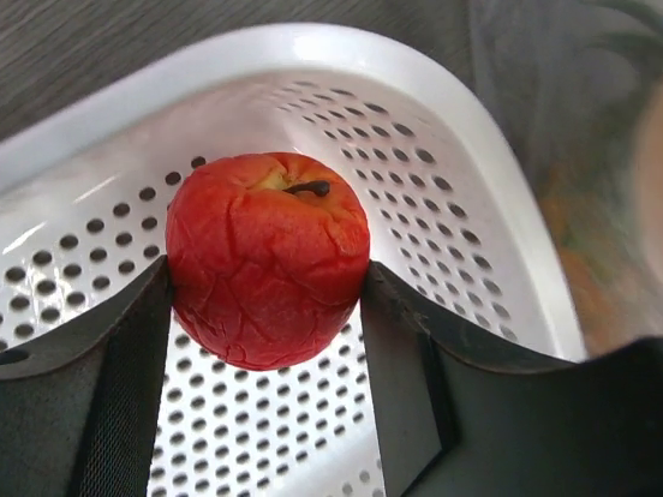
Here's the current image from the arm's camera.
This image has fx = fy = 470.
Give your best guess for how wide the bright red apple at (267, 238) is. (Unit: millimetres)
about 54 millimeters

